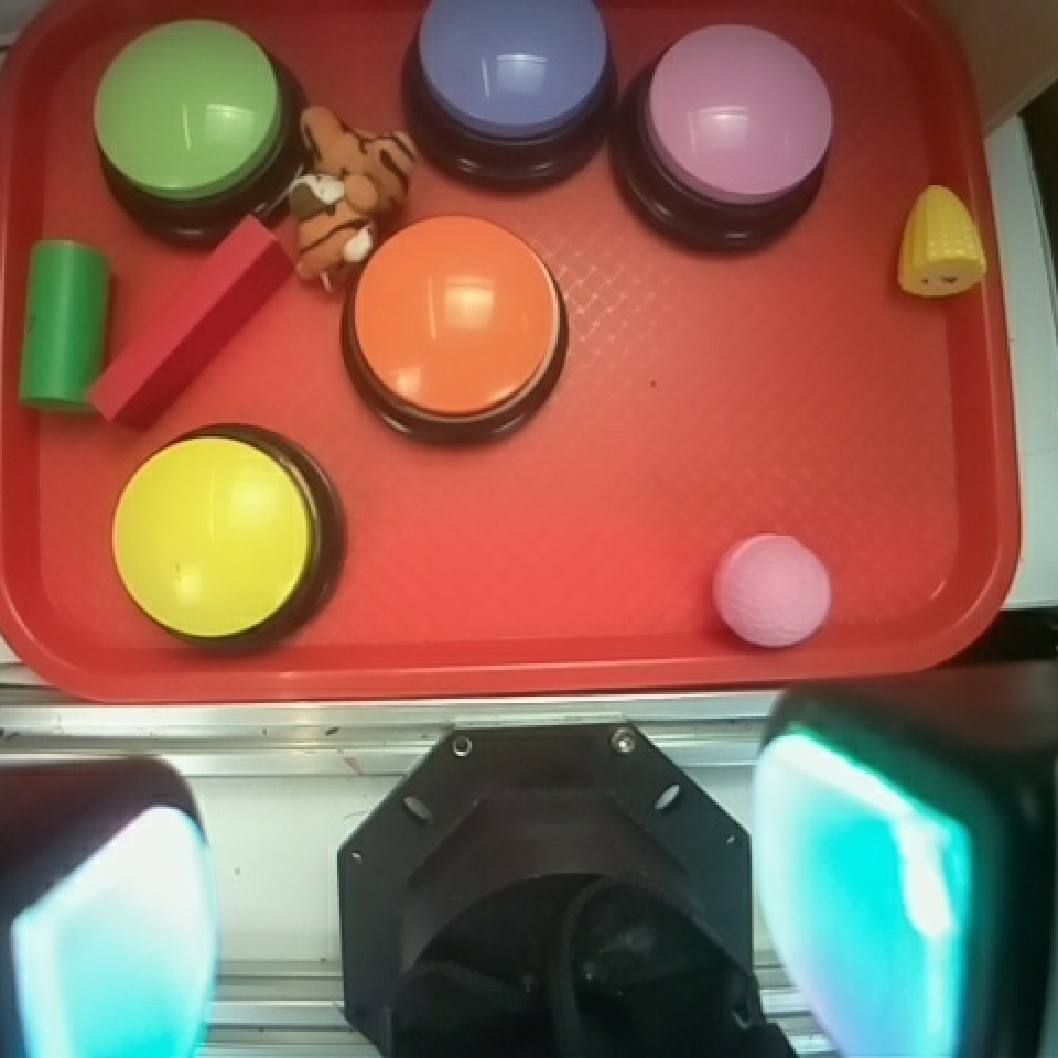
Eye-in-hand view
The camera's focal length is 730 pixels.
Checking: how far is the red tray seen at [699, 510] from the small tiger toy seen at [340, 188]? 181 mm.
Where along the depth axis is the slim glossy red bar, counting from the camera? 257 mm.
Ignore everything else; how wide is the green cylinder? 27 mm.
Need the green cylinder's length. 62 mm.
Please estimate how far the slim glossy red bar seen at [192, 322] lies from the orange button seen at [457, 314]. 95 mm.
